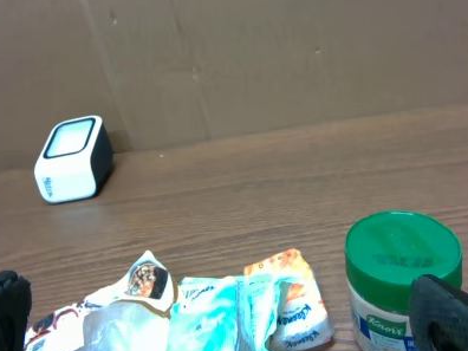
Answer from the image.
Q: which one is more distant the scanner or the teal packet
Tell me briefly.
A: I'd go with the scanner.
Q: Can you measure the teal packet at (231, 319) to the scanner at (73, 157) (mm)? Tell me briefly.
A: roughly 408 millimetres
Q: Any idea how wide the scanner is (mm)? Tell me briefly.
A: Approximately 119 millimetres.
